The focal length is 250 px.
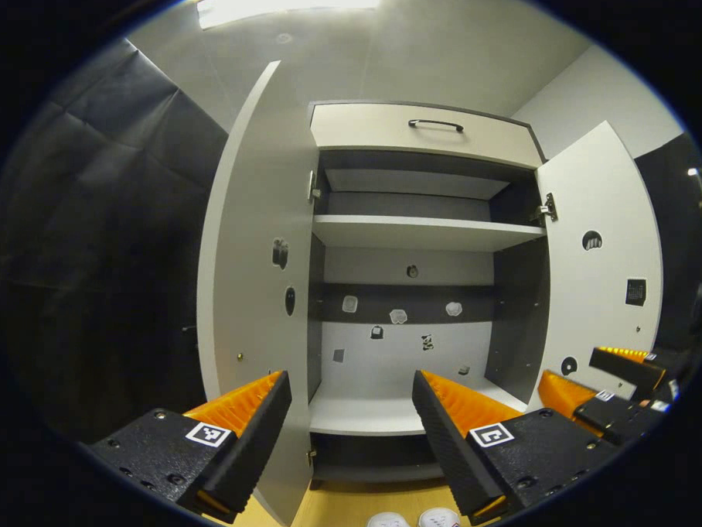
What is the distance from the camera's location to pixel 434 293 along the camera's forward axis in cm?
61.5

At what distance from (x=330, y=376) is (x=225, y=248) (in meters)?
0.580

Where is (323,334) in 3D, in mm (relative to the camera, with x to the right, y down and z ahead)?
(-73, 215, 629)

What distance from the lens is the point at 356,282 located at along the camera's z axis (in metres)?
0.636

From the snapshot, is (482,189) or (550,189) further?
(482,189)

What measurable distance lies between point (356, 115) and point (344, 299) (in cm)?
50.6

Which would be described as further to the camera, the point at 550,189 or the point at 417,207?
the point at 417,207

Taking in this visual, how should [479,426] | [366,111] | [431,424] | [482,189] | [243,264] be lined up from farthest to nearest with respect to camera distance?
[482,189], [366,111], [243,264], [431,424], [479,426]

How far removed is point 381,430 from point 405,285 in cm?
41.1

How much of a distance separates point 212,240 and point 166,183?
690mm

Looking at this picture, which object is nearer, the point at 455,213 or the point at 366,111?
the point at 366,111

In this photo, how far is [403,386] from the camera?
59.5cm

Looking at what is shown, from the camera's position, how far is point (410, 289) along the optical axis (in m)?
0.622

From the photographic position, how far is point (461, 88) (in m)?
1.209

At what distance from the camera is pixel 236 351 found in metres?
0.180

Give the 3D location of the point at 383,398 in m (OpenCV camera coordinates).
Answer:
(0.087, 0.420, 0.579)

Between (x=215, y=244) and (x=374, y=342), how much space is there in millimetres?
546

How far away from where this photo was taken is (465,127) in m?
0.414

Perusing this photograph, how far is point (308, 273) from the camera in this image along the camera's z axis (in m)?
0.459

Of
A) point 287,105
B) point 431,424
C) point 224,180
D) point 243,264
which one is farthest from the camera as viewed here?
point 287,105

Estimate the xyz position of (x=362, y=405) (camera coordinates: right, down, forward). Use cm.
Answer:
(3.0, 41.9, 54.9)

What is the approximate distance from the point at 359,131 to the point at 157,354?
86.0cm

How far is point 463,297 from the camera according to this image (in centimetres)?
60.7
